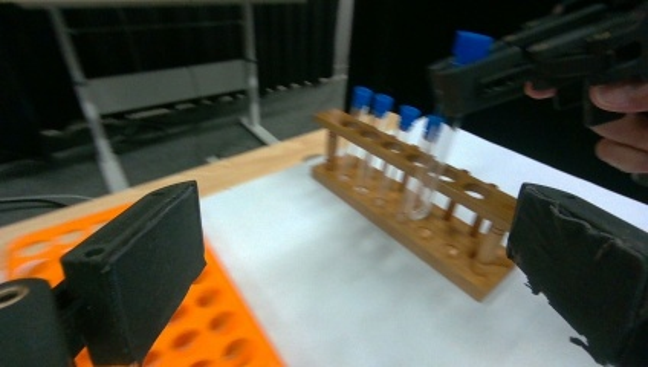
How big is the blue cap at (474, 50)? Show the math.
Physical size: about 1.7 cm
Endpoints: (453, 46), (487, 53)
Size in the image = sqrt((487 - 453)^2 + (53 - 46)^2) = 35 px
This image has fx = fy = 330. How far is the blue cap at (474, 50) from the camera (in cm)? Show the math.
Depth = focal length * physical size / size in the image = 330 * 1.7 / 35 = 16.0 cm
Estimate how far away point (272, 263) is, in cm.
30.5
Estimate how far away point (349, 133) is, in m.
0.347
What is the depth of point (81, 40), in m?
1.532
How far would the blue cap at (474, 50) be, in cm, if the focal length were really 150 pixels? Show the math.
Depth = focal length * physical size / size in the image = 150 * 1.7 / 35 = 7.3 cm
